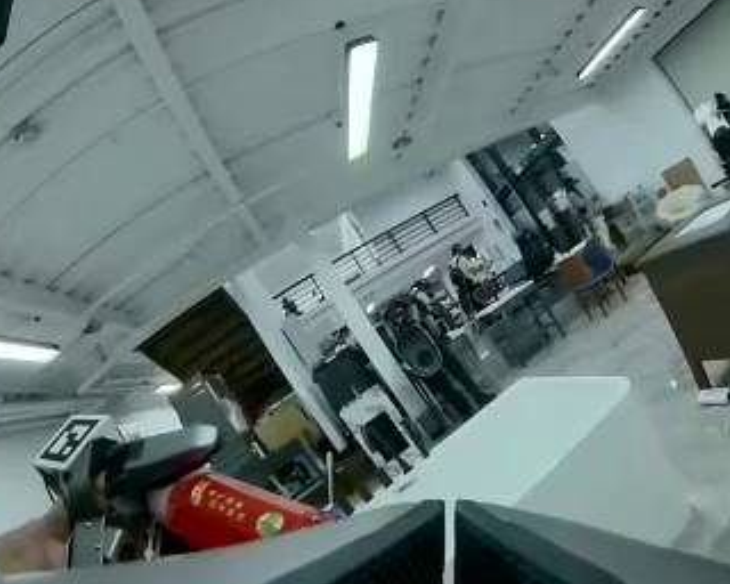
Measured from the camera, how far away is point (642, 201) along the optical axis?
427.7 cm

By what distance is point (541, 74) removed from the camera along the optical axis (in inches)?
140.88

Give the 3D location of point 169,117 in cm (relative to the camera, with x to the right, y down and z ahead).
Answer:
(-121.0, -105.4, 197.1)

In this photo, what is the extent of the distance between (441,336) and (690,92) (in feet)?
16.432

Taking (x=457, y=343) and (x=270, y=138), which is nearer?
(x=270, y=138)

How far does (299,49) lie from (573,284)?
143.68 inches

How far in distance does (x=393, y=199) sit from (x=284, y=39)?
357.9 centimetres

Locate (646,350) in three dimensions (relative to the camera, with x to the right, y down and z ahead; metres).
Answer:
(1.931, 0.372, 1.847)

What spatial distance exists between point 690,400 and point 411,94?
10.610 ft

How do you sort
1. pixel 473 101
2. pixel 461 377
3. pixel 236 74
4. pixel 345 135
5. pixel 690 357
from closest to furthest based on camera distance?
pixel 690 357
pixel 236 74
pixel 345 135
pixel 461 377
pixel 473 101

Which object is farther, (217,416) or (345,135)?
(217,416)

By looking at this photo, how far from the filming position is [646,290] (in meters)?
2.889

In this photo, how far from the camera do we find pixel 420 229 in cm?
517.0

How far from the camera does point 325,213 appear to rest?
3.901 meters

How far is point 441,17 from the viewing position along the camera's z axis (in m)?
2.186

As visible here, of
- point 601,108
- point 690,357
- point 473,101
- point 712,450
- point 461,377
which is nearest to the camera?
point 712,450

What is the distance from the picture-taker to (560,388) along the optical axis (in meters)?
1.105

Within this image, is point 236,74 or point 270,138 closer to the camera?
point 236,74

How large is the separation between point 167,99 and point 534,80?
13.288 ft

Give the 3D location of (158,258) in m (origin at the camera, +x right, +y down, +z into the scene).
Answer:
(-1.690, -0.289, 2.758)

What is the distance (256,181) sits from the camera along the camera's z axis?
9.974 ft

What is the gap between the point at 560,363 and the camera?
9.160 feet

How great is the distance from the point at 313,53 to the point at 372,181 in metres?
1.994
